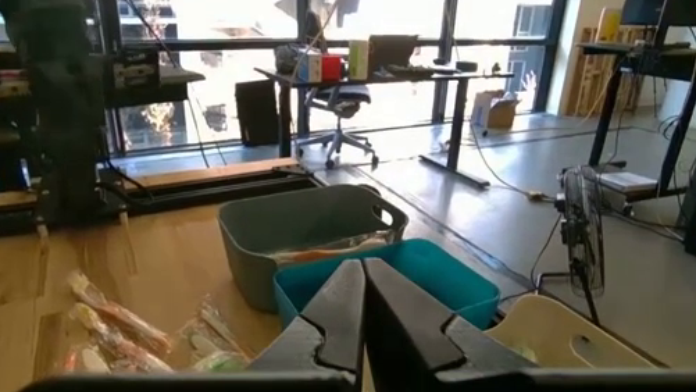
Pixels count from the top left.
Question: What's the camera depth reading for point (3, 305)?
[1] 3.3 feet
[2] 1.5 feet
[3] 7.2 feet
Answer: 2

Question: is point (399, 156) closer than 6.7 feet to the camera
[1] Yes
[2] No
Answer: 2

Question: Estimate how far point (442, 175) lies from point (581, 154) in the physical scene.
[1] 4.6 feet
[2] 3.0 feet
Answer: 1

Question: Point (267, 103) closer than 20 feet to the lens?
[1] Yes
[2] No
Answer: 1

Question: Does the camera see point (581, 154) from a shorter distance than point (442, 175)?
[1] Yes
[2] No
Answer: 2

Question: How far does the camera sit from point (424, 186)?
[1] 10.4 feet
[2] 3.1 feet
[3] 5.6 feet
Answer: 1

